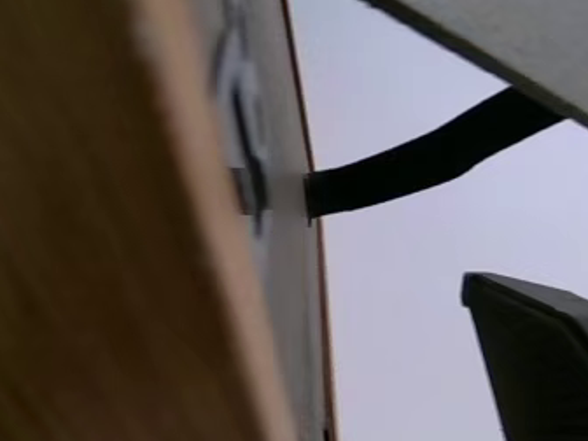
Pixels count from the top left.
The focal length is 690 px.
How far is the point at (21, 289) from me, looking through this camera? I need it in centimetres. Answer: Roughly 5.3 centimetres from the viewpoint.
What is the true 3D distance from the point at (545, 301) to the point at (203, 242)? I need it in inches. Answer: I'd say 2.0 inches.
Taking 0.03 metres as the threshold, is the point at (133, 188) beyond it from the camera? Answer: yes
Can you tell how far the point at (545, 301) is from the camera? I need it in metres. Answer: Around 0.086 metres.
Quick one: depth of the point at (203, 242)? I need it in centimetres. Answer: Maybe 5.2 centimetres.
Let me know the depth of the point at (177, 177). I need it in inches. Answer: Its depth is about 1.9 inches.
